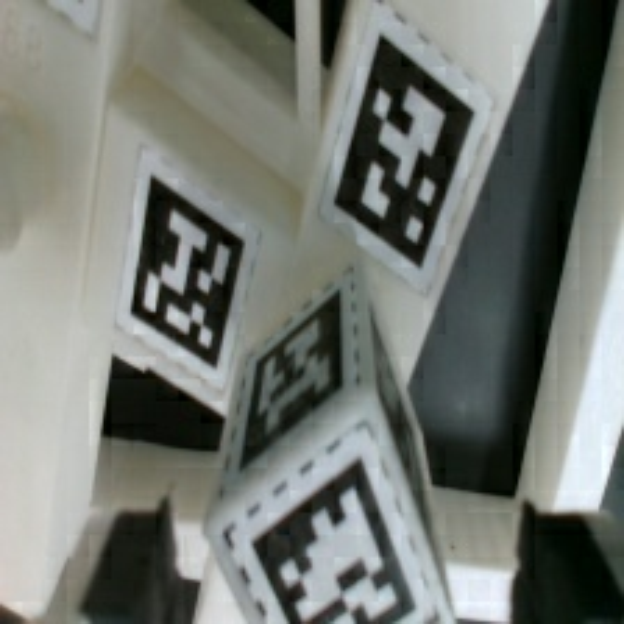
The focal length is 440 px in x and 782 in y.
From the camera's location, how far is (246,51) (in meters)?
0.094

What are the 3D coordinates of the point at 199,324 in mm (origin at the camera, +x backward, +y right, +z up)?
(-99, -26, -2)

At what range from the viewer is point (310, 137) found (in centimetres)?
9.3

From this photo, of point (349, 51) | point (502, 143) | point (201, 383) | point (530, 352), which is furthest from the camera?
point (530, 352)

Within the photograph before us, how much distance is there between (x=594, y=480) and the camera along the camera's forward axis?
0.192 metres

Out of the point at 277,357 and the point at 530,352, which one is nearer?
the point at 277,357

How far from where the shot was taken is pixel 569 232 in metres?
0.195

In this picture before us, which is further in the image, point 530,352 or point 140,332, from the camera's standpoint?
point 530,352

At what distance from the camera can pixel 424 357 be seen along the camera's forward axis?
21.6 cm

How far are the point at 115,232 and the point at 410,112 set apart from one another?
0.062 m

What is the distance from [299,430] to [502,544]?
0.187 metres

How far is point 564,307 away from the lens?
0.651 feet

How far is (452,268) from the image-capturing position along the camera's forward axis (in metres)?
0.202

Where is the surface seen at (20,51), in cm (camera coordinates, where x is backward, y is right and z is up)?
(-8.3, -5.6, 2.7)

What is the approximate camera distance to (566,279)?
0.198 metres

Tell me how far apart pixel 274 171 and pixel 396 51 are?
30 mm

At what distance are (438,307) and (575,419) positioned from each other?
61 mm

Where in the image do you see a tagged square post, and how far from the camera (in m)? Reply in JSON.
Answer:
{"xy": [335, 488], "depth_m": 0.067}
